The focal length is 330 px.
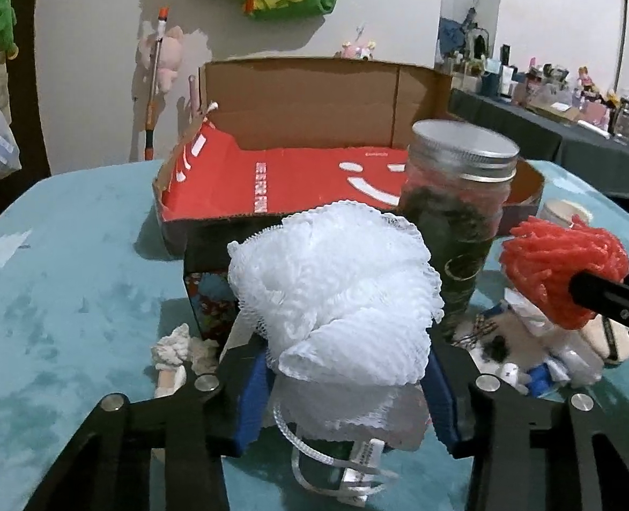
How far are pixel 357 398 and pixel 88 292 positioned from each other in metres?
0.235

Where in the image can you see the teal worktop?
[53, 311]

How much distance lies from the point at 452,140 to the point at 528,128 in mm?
935

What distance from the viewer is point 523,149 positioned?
32.82 inches

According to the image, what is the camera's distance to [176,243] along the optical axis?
0.833 ft

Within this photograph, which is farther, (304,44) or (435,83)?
(304,44)

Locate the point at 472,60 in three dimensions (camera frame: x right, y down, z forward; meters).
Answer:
(0.642, -0.809, 1.086)

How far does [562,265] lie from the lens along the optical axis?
13.9 cm

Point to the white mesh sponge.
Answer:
(338, 295)

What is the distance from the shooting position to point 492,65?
1.033m

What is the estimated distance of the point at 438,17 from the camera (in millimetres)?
1015

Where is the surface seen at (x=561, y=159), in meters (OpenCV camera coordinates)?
(0.680, -0.259, 0.700)

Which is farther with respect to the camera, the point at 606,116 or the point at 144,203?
the point at 606,116

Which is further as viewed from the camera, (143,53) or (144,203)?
(143,53)

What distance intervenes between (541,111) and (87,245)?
139.5 cm

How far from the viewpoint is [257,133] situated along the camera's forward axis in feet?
1.506

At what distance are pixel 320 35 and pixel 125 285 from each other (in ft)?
3.874

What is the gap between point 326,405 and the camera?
94 millimetres

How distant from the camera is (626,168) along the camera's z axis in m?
0.750
